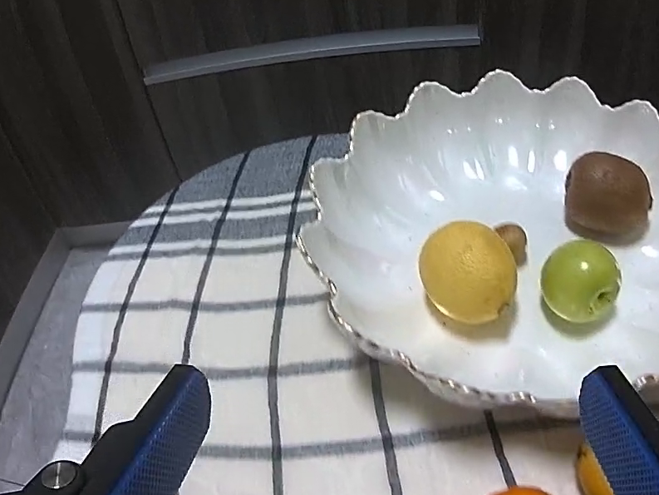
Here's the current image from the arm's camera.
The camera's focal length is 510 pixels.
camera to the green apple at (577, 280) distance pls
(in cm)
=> 27.0 cm
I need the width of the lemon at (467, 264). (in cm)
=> 5.4 cm
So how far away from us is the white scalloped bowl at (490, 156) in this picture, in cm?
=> 38.9 cm
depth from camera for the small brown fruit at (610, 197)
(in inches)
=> 12.3 in
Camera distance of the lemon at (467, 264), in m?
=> 0.273 m
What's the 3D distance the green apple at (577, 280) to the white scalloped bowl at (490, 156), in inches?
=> 5.9 in
